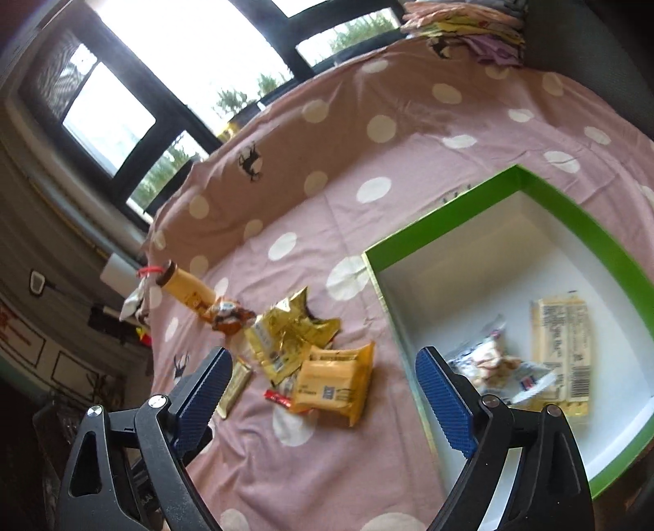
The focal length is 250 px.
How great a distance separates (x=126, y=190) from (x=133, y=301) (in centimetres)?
78.0

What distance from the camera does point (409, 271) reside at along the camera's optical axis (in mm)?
264

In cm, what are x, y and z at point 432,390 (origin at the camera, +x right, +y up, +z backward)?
(4.4, -4.5, -8.9)

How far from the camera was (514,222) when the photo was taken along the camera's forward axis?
0.751 feet

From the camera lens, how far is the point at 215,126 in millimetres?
1024

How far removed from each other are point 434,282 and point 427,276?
0.040 ft

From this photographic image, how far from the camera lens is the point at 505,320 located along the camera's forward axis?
7.32 inches

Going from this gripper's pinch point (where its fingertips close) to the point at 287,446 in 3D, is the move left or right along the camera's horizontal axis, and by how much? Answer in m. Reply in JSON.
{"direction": "left", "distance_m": 0.042}

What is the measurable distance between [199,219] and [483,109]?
2.501 ft

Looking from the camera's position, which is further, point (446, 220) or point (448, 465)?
point (446, 220)

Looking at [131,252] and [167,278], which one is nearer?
[167,278]

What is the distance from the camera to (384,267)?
0.254 metres

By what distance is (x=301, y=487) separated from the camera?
0.631 feet

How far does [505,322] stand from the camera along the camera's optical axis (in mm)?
185

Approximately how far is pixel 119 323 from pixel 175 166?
94.1cm

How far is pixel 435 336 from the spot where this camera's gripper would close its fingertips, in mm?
141

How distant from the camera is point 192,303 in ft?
1.637

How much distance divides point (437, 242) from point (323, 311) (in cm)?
16.7

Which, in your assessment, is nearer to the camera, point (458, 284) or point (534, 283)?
point (534, 283)

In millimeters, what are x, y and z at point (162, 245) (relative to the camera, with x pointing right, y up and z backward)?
(-501, 106, -660)

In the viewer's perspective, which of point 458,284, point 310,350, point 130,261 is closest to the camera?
point 458,284

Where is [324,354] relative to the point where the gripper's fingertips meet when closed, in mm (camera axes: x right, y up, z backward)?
(-2, -40, -120)

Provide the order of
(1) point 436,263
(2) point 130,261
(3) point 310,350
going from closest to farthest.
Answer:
(1) point 436,263, (3) point 310,350, (2) point 130,261

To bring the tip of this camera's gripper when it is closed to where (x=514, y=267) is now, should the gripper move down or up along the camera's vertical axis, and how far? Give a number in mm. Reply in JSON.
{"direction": "up", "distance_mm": 49}

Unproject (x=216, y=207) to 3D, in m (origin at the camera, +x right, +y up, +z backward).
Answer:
(-0.288, 0.191, -0.610)

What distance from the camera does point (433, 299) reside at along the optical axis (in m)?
0.246

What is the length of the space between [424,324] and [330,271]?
6.63 inches
